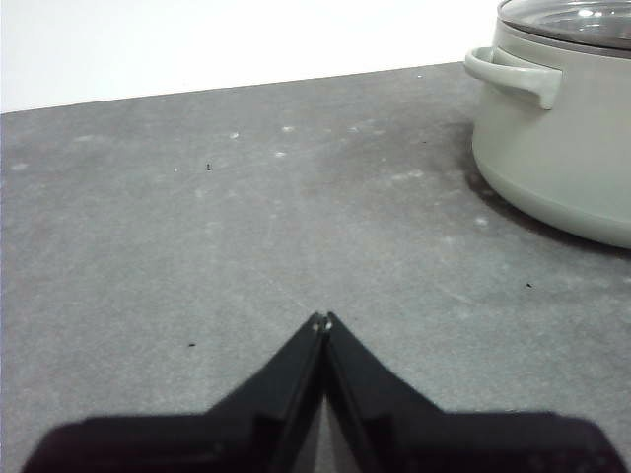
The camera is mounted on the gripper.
nearest pick (the pot @ (563, 149), point (27, 223))	the pot @ (563, 149)
point (445, 330) depth value	10.5 inches
point (112, 90) depth from viewpoint	26.1 inches
